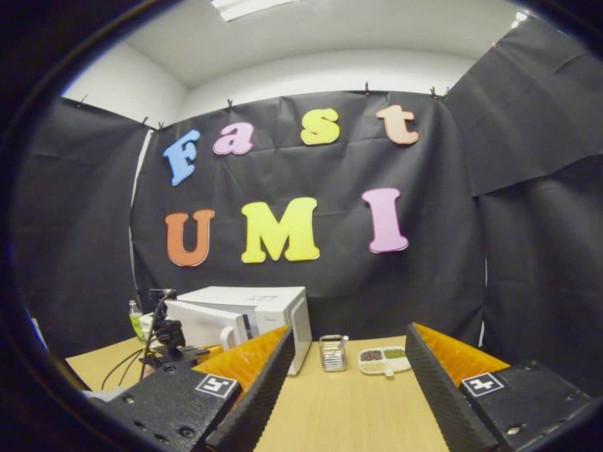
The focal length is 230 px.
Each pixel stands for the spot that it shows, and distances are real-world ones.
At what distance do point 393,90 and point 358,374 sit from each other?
1.622m

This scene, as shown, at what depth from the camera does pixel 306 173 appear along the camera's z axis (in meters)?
1.011

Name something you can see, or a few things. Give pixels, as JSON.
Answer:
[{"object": "microwave", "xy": [249, 315]}]

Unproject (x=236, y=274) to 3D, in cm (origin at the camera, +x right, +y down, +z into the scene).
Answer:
(-29.9, 23.8, 96.8)

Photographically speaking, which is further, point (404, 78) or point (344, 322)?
point (404, 78)

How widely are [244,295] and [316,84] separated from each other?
1.414 m

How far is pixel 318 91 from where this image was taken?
115.2 cm

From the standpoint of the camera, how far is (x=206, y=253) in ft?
3.227

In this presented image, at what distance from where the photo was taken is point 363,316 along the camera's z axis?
848 millimetres

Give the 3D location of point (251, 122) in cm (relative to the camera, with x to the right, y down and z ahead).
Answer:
(-28.6, -62.4, 107.1)

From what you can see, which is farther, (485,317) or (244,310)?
(485,317)

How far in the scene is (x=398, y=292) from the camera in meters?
0.837

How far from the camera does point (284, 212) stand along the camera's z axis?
0.994 m

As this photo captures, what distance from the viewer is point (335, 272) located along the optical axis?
2.948 feet

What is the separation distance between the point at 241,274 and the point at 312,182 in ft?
1.849

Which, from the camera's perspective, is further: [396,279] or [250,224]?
[250,224]

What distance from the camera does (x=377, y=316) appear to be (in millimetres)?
837

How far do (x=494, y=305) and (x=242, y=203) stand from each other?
1.237 m
